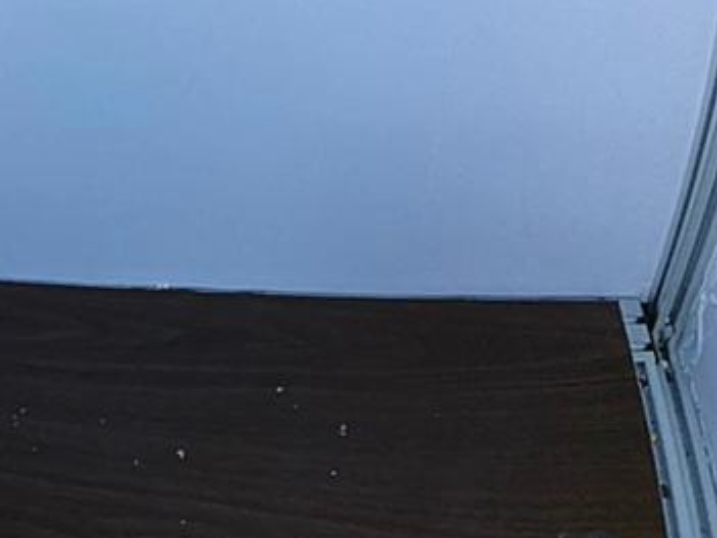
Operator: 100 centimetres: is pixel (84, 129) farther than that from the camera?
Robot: no
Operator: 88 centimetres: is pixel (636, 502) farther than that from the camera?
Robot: no
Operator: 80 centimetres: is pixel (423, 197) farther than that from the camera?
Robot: no
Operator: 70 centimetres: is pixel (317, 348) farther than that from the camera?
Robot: no
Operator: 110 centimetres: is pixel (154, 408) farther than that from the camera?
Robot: no
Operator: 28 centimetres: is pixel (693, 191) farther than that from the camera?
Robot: yes
